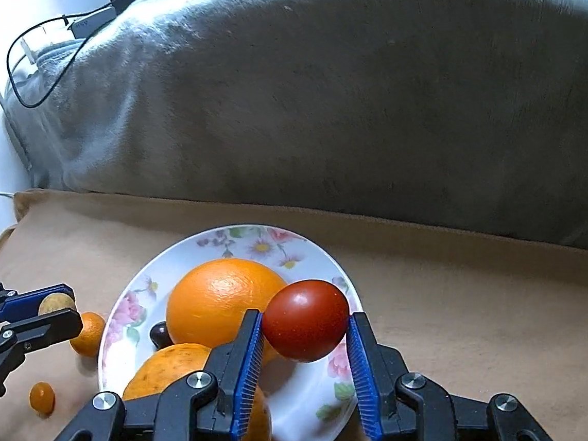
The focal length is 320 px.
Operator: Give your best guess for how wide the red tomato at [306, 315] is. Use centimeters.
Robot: 3.2 cm
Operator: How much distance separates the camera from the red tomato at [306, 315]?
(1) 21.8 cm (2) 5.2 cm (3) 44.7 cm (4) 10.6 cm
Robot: (4) 10.6 cm
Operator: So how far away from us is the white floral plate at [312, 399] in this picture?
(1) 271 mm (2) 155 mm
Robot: (2) 155 mm
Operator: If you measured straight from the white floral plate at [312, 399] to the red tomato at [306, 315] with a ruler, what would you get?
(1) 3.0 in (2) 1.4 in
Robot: (1) 3.0 in
